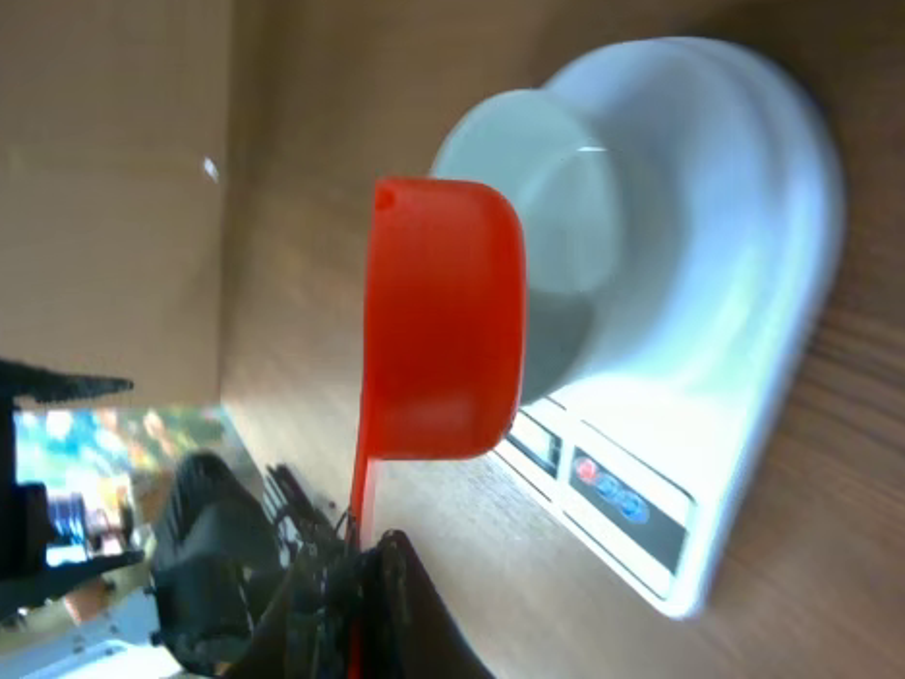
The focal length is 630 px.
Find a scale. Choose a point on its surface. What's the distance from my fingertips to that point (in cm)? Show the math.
Where the fingertips would meet: at (368, 561), depth ≈ 9.5 cm
Scale: at (660, 163), depth ≈ 22.3 cm
Ahead = object depth − fingertip depth = 22.3 − 9.5 = 12.8 cm
Right of the fingertips ≈ 10.4 cm
Down from the fingertips ≈ -9.4 cm
Distance = √(ahead² + right² + down²) = √(12.8² + 10.4² + (-9.4)²) = 19.0 cm
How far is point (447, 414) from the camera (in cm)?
9.7
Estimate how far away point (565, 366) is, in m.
0.211
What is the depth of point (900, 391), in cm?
19.7
